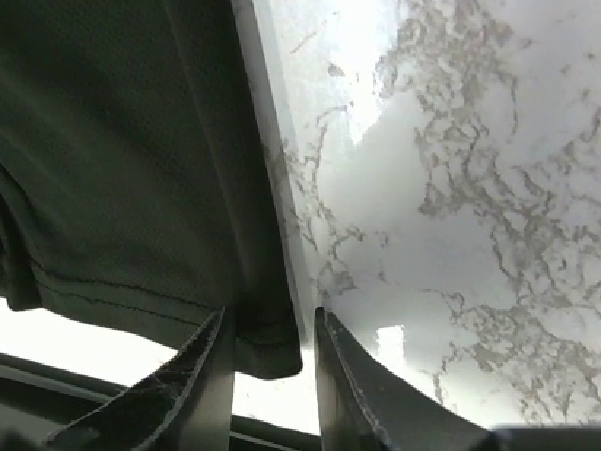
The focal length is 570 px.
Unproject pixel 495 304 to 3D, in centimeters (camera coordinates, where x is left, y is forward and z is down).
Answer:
(-4.3, 12.7, 1.7)

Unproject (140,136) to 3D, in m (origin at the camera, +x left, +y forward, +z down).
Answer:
(0.040, 0.142, -0.022)

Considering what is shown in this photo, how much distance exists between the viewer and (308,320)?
0.154 metres

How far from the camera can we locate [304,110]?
0.404 feet

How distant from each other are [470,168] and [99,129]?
92 millimetres

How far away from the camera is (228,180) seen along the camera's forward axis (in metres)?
0.132

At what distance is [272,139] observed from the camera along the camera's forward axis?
0.427 ft

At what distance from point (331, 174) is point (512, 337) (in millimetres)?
55

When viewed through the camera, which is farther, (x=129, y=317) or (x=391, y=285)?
(x=129, y=317)

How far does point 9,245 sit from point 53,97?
0.198 ft

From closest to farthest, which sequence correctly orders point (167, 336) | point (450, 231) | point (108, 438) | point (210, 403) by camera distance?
point (108, 438) → point (210, 403) → point (450, 231) → point (167, 336)

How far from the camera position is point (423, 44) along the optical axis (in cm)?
10.6

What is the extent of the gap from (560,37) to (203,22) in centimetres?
6.7

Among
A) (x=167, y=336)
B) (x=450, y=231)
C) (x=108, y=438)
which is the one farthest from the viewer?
(x=167, y=336)

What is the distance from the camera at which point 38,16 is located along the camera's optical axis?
0.450ft

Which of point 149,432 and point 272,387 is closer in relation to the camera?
point 149,432

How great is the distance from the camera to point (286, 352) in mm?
153

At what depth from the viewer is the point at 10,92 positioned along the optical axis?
5.95 inches

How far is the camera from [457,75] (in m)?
0.107

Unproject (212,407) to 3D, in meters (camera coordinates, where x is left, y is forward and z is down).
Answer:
(0.015, 0.097, 0.032)

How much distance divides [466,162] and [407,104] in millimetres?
16

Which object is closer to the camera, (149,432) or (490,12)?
(149,432)

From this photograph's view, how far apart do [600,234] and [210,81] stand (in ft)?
0.274
